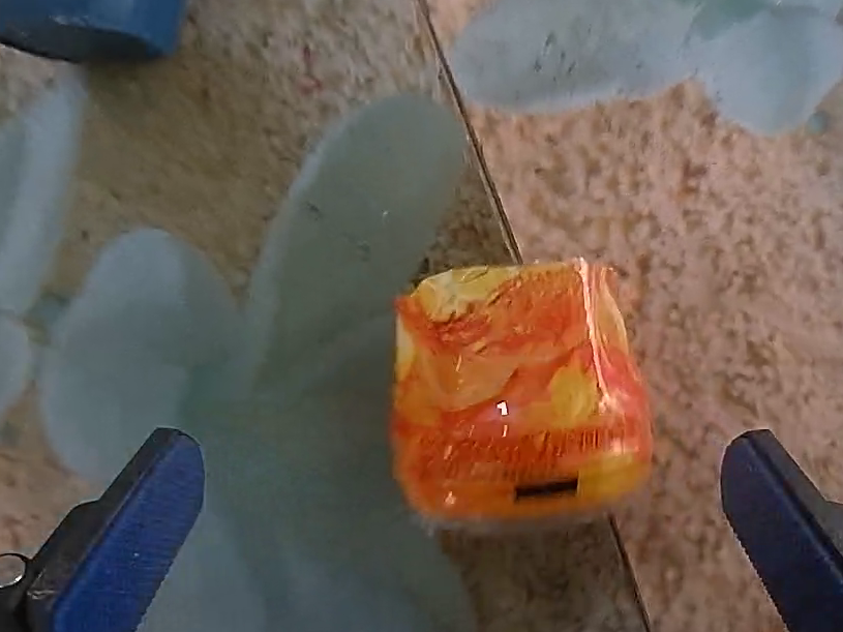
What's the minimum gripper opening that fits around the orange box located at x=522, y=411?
About 5.9 centimeters.
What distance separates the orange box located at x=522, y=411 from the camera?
About 13.4 centimeters.
